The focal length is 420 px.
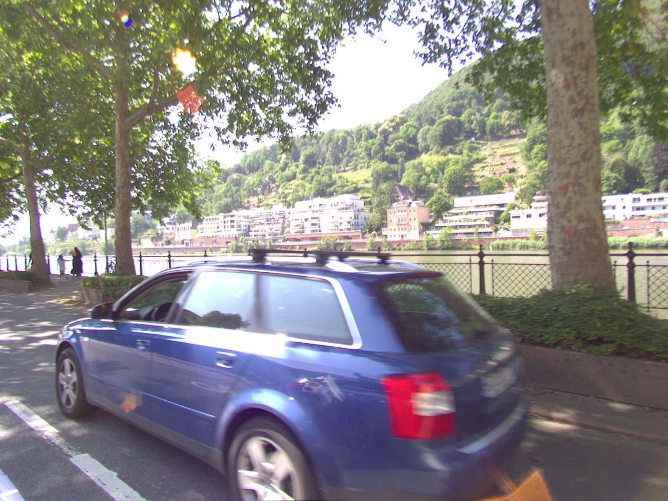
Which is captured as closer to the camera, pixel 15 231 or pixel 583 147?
pixel 583 147

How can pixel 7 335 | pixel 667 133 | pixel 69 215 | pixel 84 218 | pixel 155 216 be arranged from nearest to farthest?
pixel 7 335 → pixel 667 133 → pixel 155 216 → pixel 84 218 → pixel 69 215

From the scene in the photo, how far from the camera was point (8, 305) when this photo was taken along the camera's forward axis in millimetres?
11670

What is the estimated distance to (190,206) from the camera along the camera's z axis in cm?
2404

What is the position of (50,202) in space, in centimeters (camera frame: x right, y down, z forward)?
(-2199, -360, 3083)

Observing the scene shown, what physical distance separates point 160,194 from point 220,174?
5969mm

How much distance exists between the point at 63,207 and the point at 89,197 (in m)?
4.89

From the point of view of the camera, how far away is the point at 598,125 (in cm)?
488

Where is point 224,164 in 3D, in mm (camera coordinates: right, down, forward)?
(-6206, -4713, 23168)

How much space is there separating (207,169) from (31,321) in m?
15.8

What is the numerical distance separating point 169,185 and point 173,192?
1763mm

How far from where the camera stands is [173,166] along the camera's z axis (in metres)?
18.6

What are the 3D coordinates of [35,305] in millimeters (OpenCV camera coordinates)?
(-8825, 1587, 11717)

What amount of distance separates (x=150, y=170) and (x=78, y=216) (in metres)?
9.81

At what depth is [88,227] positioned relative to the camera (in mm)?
27329

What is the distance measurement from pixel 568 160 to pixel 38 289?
722 inches

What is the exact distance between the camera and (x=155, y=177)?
18.8 meters

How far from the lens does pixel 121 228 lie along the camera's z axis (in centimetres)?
1230

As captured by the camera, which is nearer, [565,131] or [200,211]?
[565,131]

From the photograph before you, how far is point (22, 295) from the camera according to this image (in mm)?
14519

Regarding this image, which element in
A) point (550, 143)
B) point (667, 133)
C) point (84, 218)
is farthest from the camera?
point (84, 218)

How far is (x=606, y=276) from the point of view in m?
4.85
